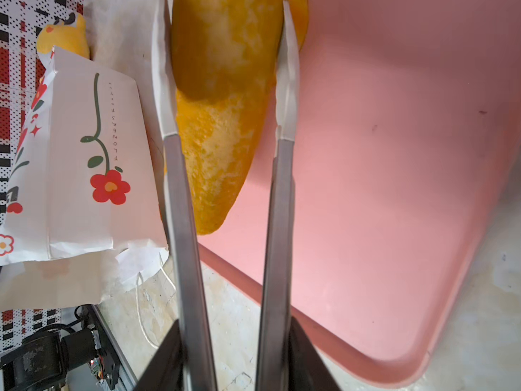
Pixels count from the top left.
Is the pink tray at 426,67 outside the sphere of radius 0.23 m centered on the gripper fingertips?
(A) No
(B) Yes
Answer:
(A) No
Say the white flowered paper bag at 80,233 slides left. Does it end up farther from the gripper?
(A) No
(B) Yes
Answer:
(B) Yes
Does the pink tray at 426,67 need to move down or up in the image so that it reaches the white flowered paper bag at 80,233?
(A) down
(B) up
Answer:
(A) down
